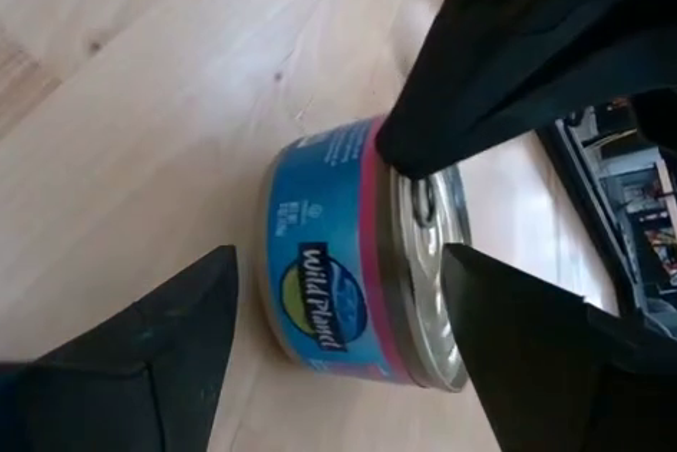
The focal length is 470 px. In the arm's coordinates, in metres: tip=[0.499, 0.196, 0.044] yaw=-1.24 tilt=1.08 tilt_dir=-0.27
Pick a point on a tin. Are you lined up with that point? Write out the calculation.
Tin: pixel (363, 223)
Where the gripper would land, going straight down: (218, 301)
Gap right in the picture ≈ 0.004 m
Gap up in the picture ≈ 0.011 m
Picture right, in the arm's axes = (cos(yaw), sin(yaw)) = (cos(-1.24), sin(-1.24)) = (0.325, -0.946)
Picture up, in the arm's axes = (-sin(yaw), cos(yaw)) = (0.946, 0.325)
Move = gap right * picture right + gap up * picture up = 0.004 * (0.325, -0.946) + 0.011 * (0.946, 0.325) = (0.012, 0.000) m
Target = tip + move = (0.499, 0.196) + (0.012, 0.000) = (0.511, 0.196) m
Distance to move = sqrt(0.012^2 + 0.000^2) = 0.012 m
Lined up (within 0.02 m)? 0.012 < 0.02, so yes
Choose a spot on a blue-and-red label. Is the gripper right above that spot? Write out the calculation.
Blue-and-red label: pixel (324, 273)
Where the gripper would land, going straight down: (218, 301)
Gap right in the picture ≈ 0.006 m
Gap up in the picture ≈ 0.003 m
Picture right, in the arm's axes = (cos(yaw), sin(yaw)) = (cos(-1.24), sin(-1.24)) = (0.325, -0.946)
Picture up, in the arm's axes = (-sin(yaw), cos(yaw)) = (0.946, 0.325)
Move = gap right * picture right + gap up * picture up = 0.006 * (0.325, -0.946) + 0.003 * (0.946, 0.325) = (0.005, -0.005) m
Target = tip + move = (0.499, 0.196) + (0.005, -0.005) = (0.504, 0.191) m
Distance to move = sqrt(0.005^2 + (-0.005)^2) = 0.007 m
Lined up (within 0.02 m)? 0.007 < 0.02, so yes
